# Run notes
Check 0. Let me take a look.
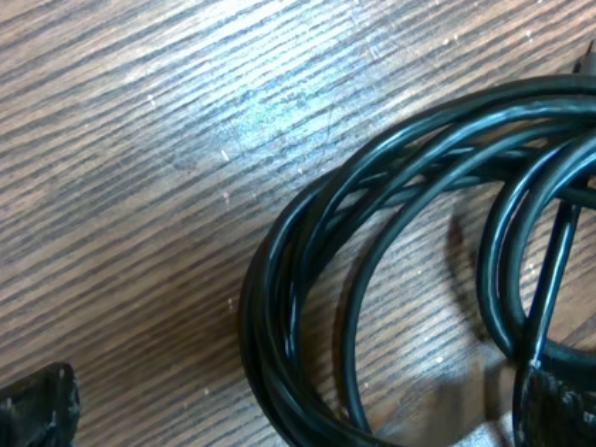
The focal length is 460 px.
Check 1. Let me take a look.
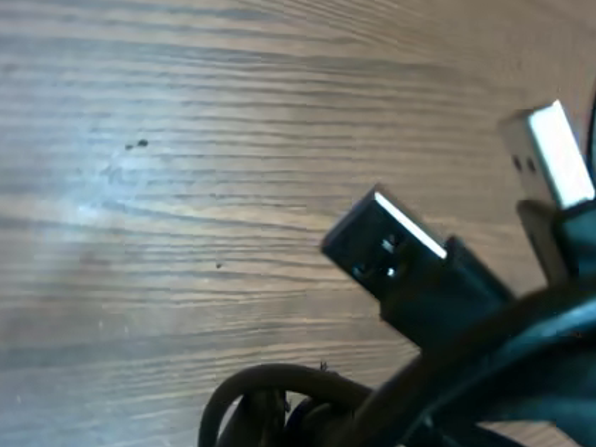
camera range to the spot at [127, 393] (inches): 10
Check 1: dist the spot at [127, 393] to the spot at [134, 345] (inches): 1
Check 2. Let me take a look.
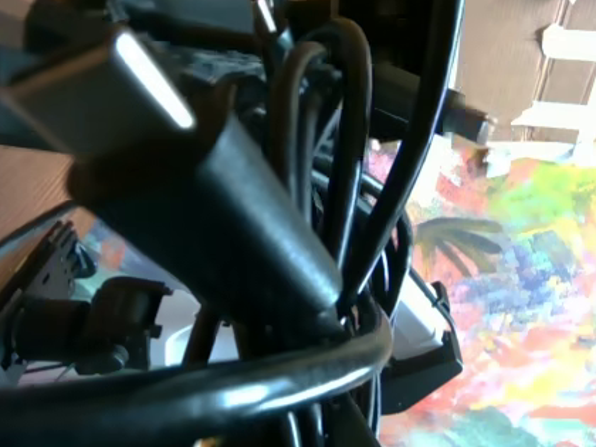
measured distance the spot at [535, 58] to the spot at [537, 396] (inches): 41
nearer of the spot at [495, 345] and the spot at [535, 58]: spot at [535, 58]
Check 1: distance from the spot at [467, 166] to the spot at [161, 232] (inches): 10
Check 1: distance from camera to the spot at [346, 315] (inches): 12
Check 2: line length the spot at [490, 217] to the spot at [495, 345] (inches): 17
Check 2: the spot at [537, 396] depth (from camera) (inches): 54
